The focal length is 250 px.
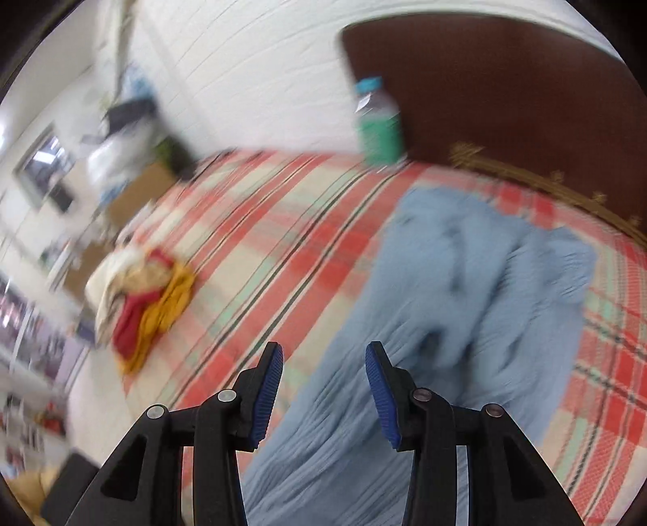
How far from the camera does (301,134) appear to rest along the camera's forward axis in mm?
488

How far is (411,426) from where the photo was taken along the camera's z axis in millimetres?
66

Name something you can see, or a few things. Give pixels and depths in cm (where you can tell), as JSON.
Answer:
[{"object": "dark wooden headboard", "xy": [505, 93]}, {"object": "sweater", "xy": [465, 323]}, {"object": "green label", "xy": [378, 121], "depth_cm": 30.2}]

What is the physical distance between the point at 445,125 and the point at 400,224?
0.667 feet

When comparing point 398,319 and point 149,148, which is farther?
point 149,148

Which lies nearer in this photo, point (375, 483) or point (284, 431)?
point (375, 483)

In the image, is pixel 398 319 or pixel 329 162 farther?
pixel 329 162

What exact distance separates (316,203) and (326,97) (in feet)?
0.742

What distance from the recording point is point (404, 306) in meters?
0.182

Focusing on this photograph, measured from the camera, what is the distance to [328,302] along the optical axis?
249mm

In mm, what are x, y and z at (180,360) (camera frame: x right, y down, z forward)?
(-181, 98, 268)

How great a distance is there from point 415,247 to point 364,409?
0.439 feet

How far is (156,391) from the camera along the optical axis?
0.818 feet

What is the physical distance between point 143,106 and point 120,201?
1.577 ft

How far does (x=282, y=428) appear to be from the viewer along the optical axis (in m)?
0.170

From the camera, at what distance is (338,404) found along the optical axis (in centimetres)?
16.8

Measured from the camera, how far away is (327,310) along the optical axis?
244mm

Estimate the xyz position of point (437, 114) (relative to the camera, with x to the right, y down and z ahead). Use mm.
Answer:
(161, -238, 269)
